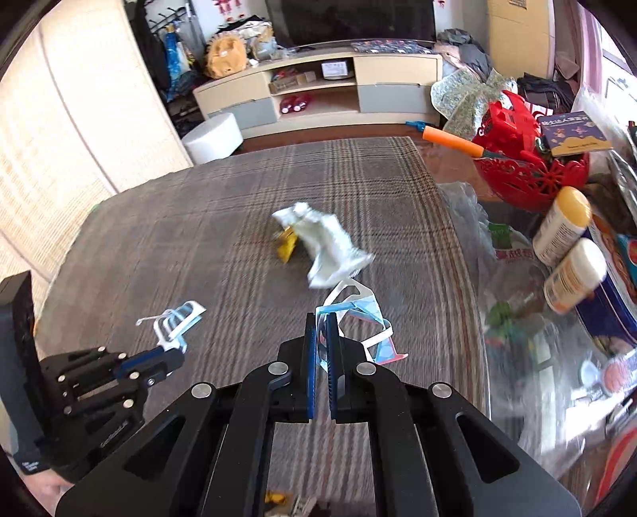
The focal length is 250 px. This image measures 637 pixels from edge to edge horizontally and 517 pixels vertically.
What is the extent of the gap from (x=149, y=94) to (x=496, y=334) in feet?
4.732

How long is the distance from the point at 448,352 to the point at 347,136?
1297 millimetres

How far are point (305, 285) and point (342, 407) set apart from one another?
199 mm

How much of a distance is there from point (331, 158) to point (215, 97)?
132.0 centimetres

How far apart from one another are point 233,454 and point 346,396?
0.129 feet

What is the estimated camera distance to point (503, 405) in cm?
19.3

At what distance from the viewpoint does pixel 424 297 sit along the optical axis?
0.742ft

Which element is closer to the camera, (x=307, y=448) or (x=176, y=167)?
(x=307, y=448)

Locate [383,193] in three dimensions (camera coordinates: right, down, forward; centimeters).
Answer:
(9.1, -9.5, 32.4)

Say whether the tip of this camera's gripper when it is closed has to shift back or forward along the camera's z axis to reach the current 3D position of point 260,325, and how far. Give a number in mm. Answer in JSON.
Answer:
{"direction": "forward", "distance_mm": 112}

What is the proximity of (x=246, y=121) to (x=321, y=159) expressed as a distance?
124.9 centimetres

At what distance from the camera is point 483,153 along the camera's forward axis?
257 mm

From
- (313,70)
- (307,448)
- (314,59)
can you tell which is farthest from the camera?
(313,70)

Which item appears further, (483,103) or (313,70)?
(313,70)

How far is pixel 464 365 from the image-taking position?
0.582ft

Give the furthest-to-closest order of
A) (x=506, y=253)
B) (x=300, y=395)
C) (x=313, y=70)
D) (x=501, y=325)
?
(x=313, y=70)
(x=506, y=253)
(x=501, y=325)
(x=300, y=395)

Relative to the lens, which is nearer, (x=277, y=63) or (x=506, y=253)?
(x=506, y=253)

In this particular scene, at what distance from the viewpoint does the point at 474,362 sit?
0.574 feet

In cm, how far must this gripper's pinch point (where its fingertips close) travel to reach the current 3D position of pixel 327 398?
10.2

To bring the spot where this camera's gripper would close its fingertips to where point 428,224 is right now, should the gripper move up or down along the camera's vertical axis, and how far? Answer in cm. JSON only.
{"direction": "up", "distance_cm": 8.2}

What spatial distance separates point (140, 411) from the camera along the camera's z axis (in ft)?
0.321

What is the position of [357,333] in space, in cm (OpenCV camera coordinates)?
(3.7, 6.7, 21.9)

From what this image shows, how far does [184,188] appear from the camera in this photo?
17.44 inches

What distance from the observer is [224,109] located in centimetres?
124.4

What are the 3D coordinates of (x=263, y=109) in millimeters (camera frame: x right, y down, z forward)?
(-331, -926, 1259)

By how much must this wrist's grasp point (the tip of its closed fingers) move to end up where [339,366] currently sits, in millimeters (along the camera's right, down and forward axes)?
(6, 0, -50)

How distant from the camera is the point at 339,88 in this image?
1.394 m
